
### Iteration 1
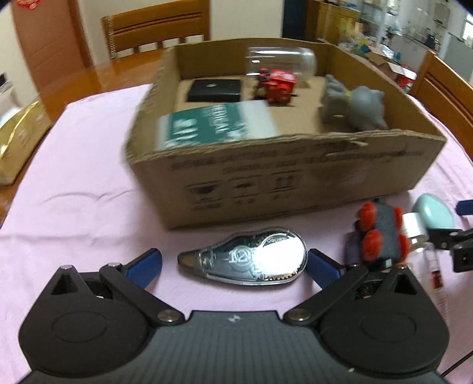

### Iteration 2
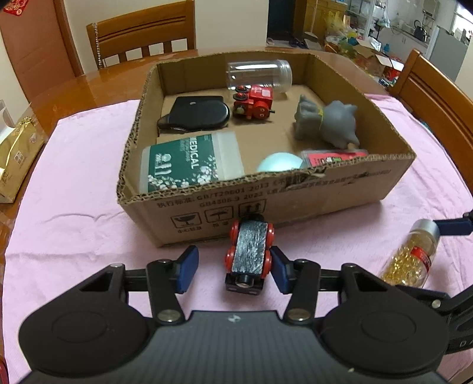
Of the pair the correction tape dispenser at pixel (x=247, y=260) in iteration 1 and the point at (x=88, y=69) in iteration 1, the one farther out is the point at (x=88, y=69) in iteration 1.
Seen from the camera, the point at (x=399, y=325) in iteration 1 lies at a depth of 1.7 inches.
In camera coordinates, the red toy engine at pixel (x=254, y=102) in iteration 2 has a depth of 10.0 inches.
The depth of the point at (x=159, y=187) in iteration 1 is 4.7 inches.
